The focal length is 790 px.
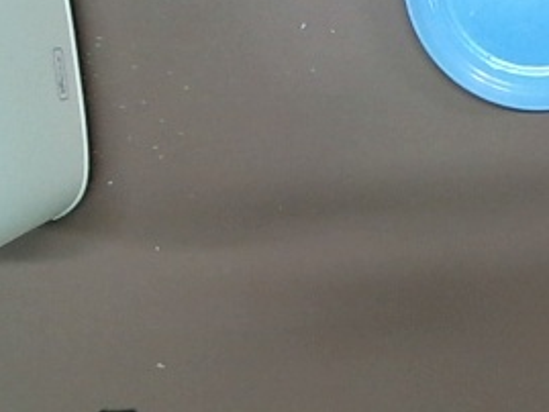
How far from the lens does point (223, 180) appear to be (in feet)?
2.107

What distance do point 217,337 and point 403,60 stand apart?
0.274 meters

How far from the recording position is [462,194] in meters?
0.604

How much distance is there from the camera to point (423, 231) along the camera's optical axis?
619mm

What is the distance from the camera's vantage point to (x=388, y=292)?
2.094 feet

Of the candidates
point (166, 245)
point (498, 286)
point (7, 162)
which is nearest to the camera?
point (7, 162)

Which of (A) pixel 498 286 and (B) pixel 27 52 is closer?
(B) pixel 27 52

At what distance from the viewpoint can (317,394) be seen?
2.215ft

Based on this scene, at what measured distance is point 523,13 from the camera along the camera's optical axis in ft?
1.812

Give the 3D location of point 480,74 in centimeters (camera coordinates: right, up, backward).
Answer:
(15.2, 9.7, -56.6)

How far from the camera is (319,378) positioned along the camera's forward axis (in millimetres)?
671

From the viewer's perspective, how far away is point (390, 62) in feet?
1.933

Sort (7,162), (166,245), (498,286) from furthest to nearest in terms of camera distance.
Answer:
(166,245), (498,286), (7,162)

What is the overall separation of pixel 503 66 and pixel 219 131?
0.225 metres

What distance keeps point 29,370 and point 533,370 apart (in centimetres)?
41.8

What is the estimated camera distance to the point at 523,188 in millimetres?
593

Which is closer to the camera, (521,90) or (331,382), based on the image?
(521,90)

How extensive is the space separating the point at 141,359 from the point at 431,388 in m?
0.240

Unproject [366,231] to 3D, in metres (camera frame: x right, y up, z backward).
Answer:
(0.074, -0.020, -0.629)

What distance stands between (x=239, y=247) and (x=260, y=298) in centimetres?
4.5

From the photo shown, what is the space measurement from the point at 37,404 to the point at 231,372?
169 mm

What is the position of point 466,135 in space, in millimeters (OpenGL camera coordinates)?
(147, 53, -592)

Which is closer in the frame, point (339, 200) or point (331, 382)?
point (339, 200)
